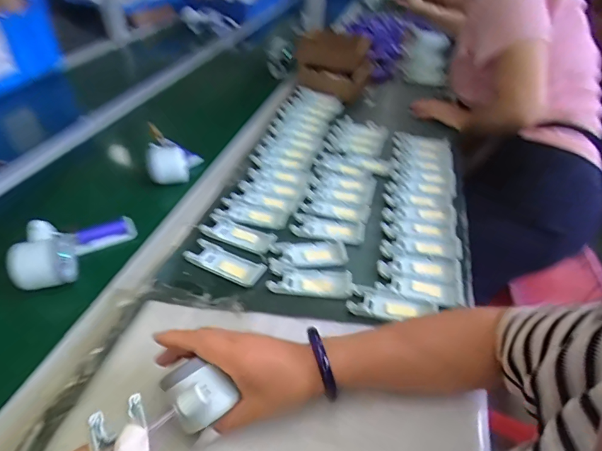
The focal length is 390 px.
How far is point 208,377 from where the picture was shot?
1.112 ft

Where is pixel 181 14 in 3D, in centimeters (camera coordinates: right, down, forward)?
(-45.0, -80.0, 148.5)

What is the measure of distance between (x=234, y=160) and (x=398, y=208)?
31.0 cm

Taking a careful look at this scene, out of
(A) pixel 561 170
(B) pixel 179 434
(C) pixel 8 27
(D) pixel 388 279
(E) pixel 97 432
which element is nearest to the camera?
(E) pixel 97 432

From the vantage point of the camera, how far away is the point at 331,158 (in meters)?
0.760

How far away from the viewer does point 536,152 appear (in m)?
0.728

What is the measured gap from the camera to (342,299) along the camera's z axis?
495 mm

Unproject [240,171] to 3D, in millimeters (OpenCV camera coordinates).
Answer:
(-109, -99, 710)

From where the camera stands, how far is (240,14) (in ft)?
4.909

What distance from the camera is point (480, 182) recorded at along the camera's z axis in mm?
809

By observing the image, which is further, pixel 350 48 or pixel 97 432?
pixel 350 48

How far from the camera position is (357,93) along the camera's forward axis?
0.999m

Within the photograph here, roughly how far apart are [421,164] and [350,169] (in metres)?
0.139

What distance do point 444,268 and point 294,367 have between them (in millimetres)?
278

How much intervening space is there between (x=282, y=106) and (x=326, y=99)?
0.132 metres

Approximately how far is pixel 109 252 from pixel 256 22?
124.4 cm

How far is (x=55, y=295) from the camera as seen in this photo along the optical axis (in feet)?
1.656

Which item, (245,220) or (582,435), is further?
(245,220)

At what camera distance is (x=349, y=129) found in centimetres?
84.9

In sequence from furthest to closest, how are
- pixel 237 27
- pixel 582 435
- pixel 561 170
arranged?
pixel 237 27, pixel 561 170, pixel 582 435

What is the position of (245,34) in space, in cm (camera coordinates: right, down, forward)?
(-21.8, -75.1, 154.7)

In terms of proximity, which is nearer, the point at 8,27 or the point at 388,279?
the point at 388,279

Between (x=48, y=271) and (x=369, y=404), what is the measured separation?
39.2 centimetres
